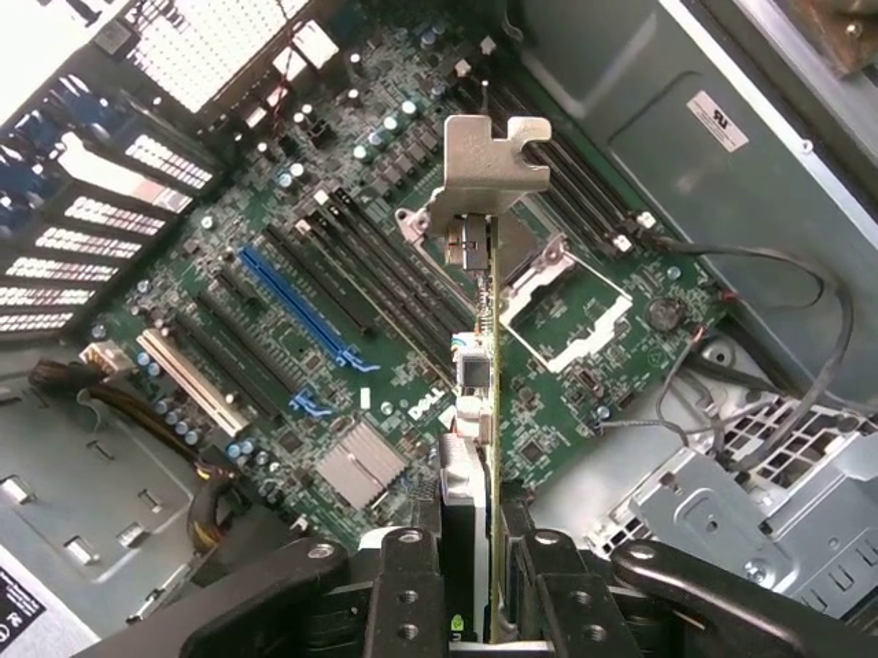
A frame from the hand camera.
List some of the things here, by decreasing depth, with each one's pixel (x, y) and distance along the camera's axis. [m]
black cable: [784, 383]; 0.374 m
black cable: [689, 379]; 0.370 m
black cable: [696, 362]; 0.363 m
silver heatsink: [360, 468]; 0.345 m
green motherboard: [302, 294]; 0.345 m
black cable: [124, 403]; 0.330 m
black cable: [203, 531]; 0.285 m
black cable: [54, 377]; 0.281 m

